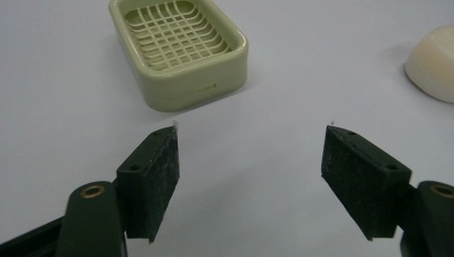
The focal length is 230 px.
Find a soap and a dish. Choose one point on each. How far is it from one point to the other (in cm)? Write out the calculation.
Soap: at (434, 64), depth ≈ 17.8 cm
Dish: at (179, 48), depth ≈ 18.9 cm
Offset across the image ≈ 20.0 cm
Depth offset = 18.9 - 17.8 = 1.1 cm
Total distance = √(offset across the image² + depth offset²) = √(20.0² + 1.1²) = 20.0 cm
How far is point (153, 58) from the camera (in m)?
0.182
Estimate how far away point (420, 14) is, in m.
0.271
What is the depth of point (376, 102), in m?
0.186
